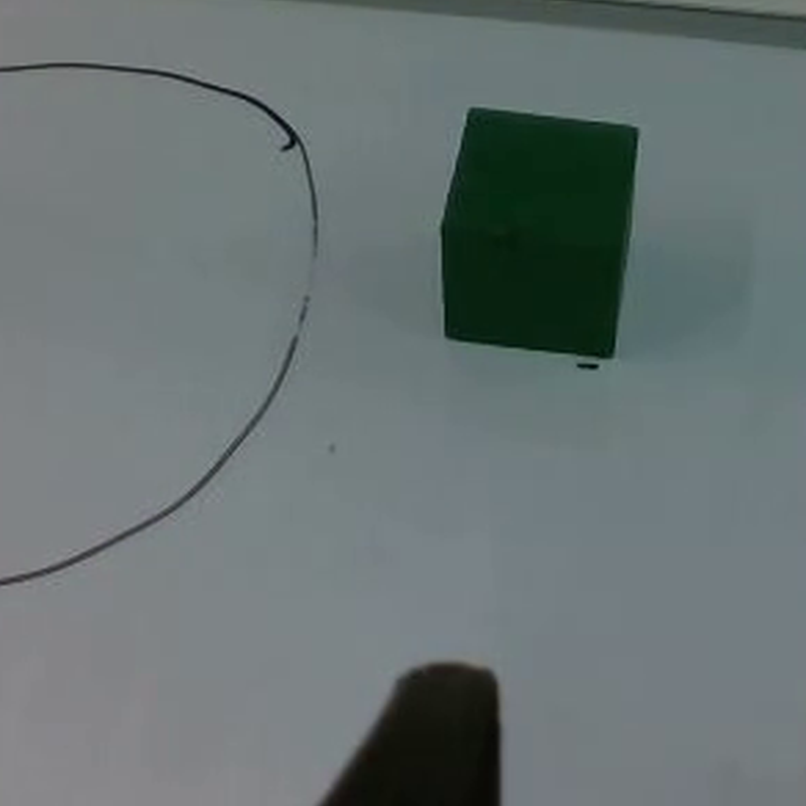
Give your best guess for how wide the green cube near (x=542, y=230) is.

Just about 2.0 in.

